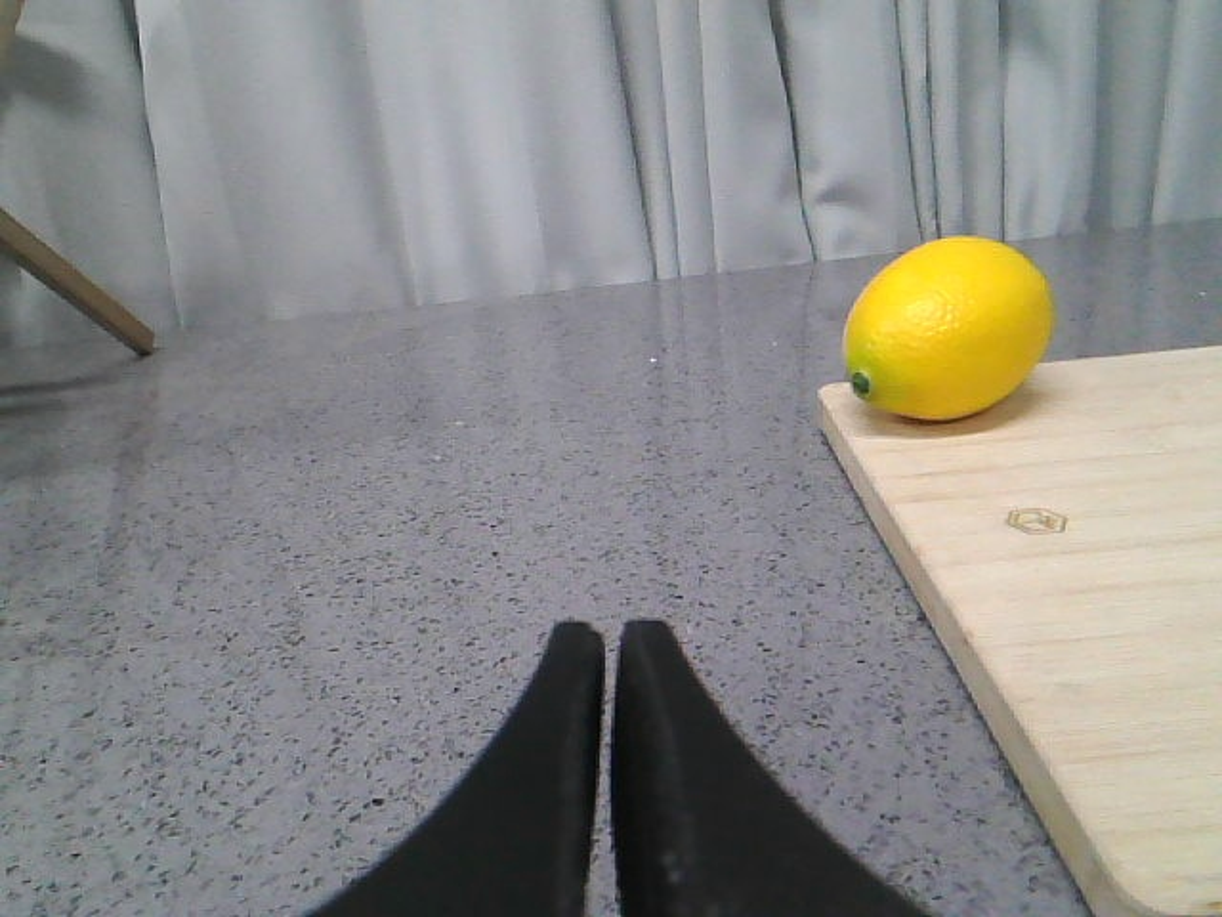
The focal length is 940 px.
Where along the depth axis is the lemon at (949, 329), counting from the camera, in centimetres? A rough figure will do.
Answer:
34
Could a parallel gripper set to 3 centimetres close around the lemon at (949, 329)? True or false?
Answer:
false
